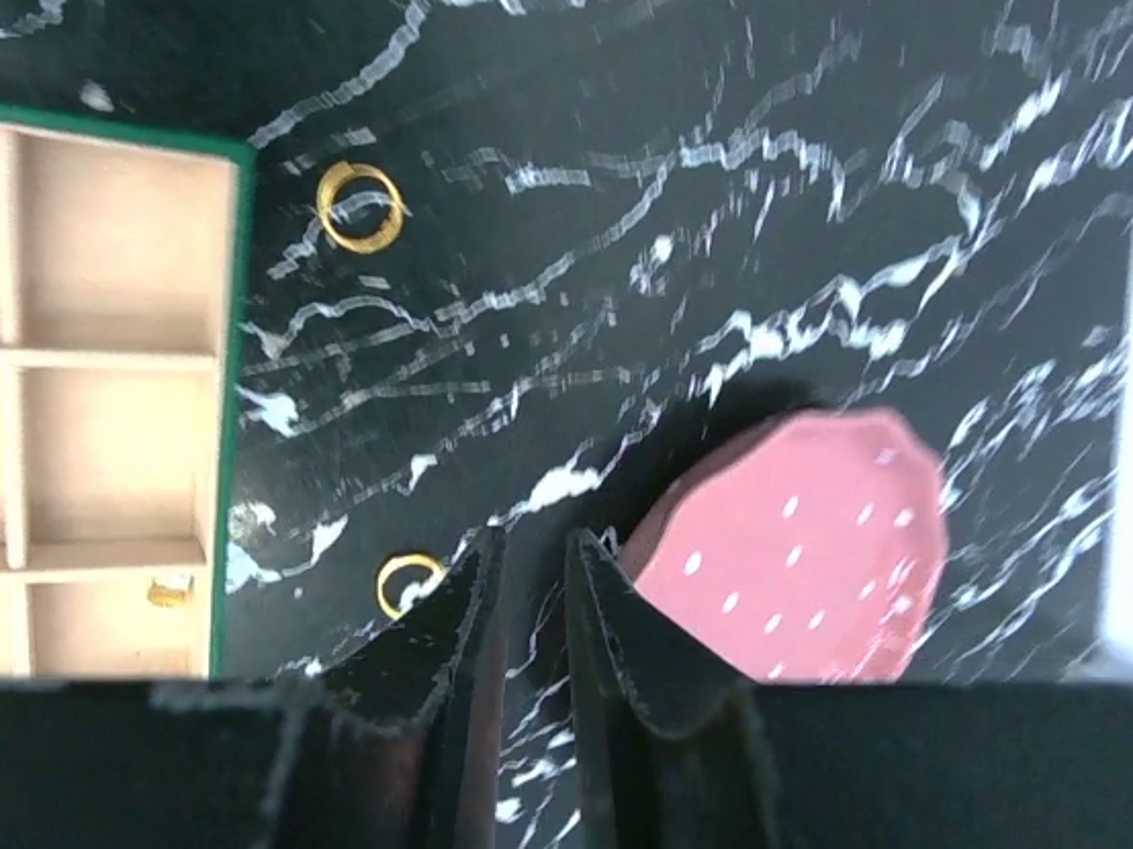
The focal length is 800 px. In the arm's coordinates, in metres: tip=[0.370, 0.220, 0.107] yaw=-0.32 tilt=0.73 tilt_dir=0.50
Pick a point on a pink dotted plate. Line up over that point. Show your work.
Pink dotted plate: pixel (792, 553)
Going straight down, the gripper lands at: (360, 407)
Error right in the picture ≈ 0.175 m
Error up in the picture ≈ -0.093 m
Picture right, in the arm's axes = (cos(yaw), sin(yaw)) = (cos(-0.32), sin(-0.32)) = (0.949, -0.315)
Picture up, in the arm's axes = (-sin(yaw), cos(yaw)) = (0.315, 0.949)
Move = error right * picture right + error up * picture up = 0.175 * (0.949, -0.315) + (-0.093) * (0.315, 0.949) = (0.137, -0.143) m
Goal = tip + move = (0.370, 0.220) + (0.137, -0.143) = (0.507, 0.077) m
Length of the move = sqrt(0.137^2 + (-0.143)^2) = 0.198 m
Lined up to begin with (within 0.02 m)? 0.198 >= 0.02, so no
